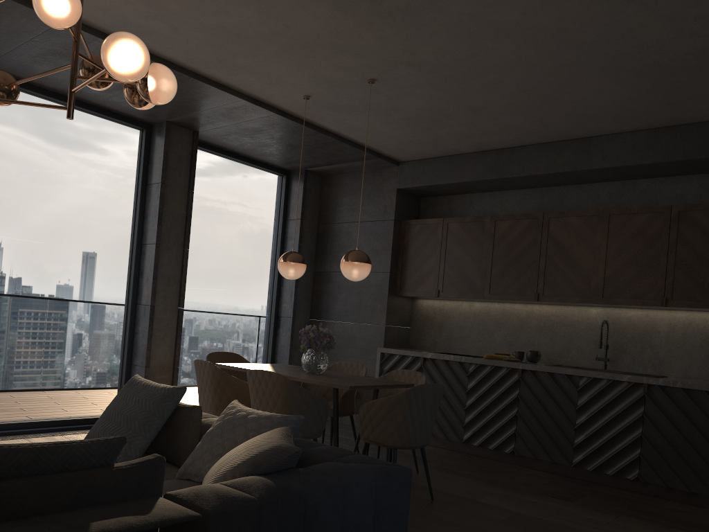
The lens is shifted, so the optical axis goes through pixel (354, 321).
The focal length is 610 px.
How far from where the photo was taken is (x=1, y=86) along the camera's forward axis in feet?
10.8

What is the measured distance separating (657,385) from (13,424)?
5.43 meters

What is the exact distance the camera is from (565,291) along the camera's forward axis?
18.8 ft

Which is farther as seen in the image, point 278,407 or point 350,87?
point 350,87

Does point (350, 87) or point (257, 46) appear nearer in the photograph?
point (257, 46)

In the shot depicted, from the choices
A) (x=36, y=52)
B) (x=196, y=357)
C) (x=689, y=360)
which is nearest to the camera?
(x=36, y=52)

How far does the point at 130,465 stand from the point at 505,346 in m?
5.08

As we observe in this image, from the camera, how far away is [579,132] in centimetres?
545

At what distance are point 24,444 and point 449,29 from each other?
3.35 meters

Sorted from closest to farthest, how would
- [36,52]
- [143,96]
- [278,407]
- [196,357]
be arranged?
[143,96]
[278,407]
[36,52]
[196,357]

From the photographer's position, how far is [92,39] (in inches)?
167

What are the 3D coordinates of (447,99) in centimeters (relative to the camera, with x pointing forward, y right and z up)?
(493, 75, 179)

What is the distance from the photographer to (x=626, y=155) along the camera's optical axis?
5314mm

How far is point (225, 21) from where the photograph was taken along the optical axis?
394 centimetres

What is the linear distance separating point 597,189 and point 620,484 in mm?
2777

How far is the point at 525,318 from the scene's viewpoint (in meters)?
6.34

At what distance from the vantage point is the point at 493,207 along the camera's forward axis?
6656 mm

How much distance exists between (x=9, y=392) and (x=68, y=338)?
673 millimetres

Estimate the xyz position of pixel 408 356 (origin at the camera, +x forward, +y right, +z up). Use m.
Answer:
(6.58, 0.58, -0.37)

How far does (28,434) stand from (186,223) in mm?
2446

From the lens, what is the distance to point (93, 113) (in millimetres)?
5694

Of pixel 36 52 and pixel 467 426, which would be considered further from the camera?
pixel 467 426

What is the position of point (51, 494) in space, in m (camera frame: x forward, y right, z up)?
(1.72, -0.85, -0.49)
